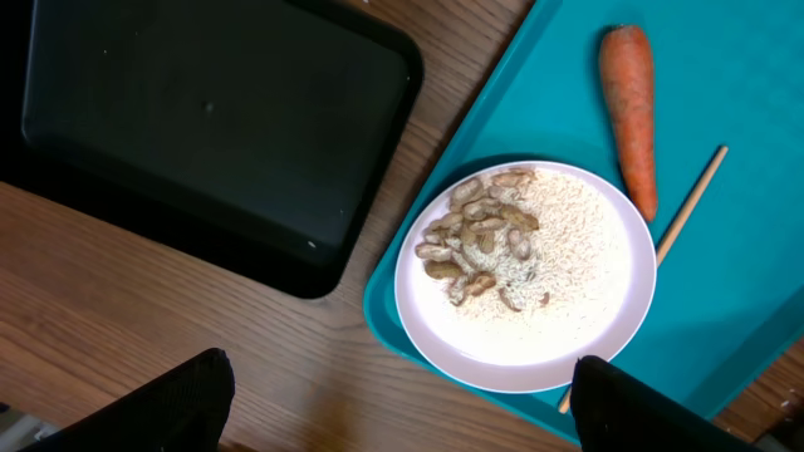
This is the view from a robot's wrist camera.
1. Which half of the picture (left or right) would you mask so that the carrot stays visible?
left
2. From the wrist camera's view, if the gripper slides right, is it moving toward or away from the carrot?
toward
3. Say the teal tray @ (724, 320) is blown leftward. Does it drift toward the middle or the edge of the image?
the middle
